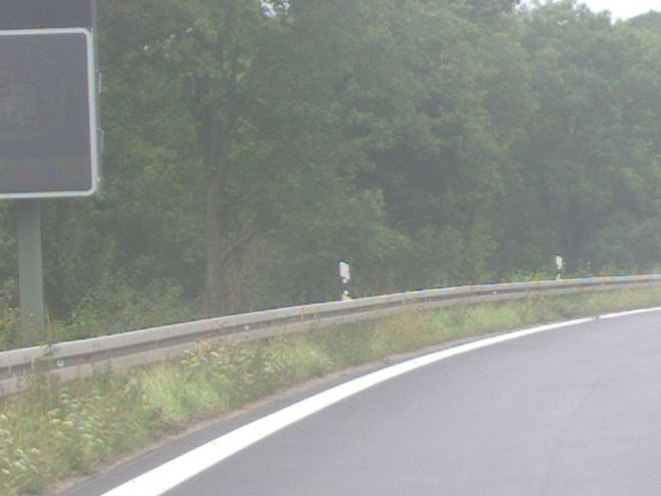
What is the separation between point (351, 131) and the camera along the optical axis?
225 ft

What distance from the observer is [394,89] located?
7738cm

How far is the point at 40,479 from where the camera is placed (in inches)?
773

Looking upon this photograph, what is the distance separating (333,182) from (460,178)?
13.6 m

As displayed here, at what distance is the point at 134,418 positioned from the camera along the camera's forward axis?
24.4 meters

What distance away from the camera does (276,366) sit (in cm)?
3132

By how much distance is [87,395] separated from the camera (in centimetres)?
2352

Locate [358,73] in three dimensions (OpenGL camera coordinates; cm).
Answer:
(61, 388, -7821)

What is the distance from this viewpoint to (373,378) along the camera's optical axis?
1468 inches

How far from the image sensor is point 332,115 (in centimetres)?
6765

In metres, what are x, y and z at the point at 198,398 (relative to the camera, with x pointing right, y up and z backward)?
(-1.07, -1.21, -28.39)

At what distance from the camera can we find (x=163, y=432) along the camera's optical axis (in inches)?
994

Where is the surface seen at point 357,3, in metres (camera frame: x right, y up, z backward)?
(0.49, 4.52, -65.26)
